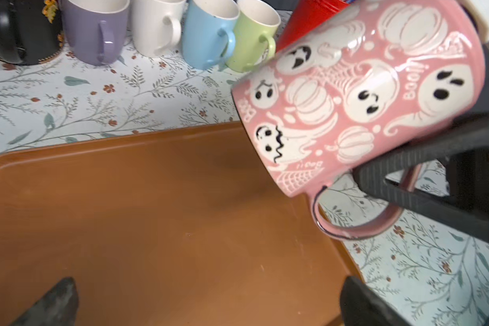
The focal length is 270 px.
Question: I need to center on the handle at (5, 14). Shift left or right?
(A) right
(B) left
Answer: (B)

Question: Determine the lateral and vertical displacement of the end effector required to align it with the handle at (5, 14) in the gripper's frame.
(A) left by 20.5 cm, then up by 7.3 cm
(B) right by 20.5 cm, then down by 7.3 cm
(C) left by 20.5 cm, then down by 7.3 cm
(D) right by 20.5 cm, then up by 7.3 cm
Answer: (A)

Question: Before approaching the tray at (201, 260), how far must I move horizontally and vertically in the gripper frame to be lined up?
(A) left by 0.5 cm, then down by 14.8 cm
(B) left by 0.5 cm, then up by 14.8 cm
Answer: (A)

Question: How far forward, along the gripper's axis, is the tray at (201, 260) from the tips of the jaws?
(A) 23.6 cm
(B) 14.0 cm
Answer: (B)

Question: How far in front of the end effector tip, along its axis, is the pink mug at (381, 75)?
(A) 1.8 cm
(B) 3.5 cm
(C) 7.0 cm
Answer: (C)

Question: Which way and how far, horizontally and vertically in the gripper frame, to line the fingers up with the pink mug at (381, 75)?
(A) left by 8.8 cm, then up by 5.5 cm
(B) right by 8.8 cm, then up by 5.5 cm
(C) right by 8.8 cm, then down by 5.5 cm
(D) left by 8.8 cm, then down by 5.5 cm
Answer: (B)

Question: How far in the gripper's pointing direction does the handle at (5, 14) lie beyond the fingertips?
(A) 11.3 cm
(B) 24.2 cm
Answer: (B)

